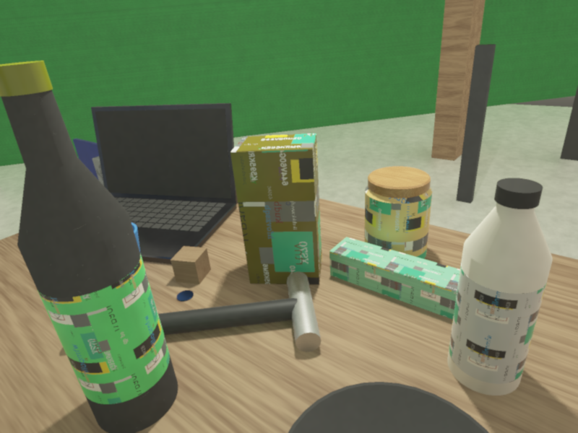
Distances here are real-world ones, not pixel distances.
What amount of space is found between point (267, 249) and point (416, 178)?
211 millimetres

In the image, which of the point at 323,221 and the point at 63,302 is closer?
the point at 63,302

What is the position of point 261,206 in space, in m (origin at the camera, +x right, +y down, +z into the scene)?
(-0.033, -0.013, 0.468)

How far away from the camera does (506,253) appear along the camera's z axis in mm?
291

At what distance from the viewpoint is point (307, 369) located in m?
0.389

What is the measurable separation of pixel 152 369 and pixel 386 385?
202mm

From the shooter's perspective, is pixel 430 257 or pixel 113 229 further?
pixel 430 257

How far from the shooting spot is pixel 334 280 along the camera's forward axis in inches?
20.37

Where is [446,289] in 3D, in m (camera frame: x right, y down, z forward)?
(0.171, 0.080, 0.424)

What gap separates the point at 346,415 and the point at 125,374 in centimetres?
18.4

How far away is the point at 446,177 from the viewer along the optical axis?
2471mm

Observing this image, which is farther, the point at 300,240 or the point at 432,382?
the point at 300,240

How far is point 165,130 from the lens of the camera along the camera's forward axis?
2.426ft

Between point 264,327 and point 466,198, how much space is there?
1.951 m

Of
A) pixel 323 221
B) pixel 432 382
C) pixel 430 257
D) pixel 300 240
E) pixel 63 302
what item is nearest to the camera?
pixel 63 302

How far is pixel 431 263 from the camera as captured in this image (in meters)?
0.467

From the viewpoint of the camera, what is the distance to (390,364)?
0.386 metres

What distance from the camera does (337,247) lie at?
20.33 inches

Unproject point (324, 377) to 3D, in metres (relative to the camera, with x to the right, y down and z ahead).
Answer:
(0.034, 0.157, 0.378)

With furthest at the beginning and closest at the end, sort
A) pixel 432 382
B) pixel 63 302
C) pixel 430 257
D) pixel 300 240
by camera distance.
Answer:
pixel 430 257 > pixel 300 240 > pixel 432 382 > pixel 63 302

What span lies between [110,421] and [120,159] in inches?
22.50

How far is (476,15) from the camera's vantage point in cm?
238.5

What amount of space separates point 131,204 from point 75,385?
1.430ft
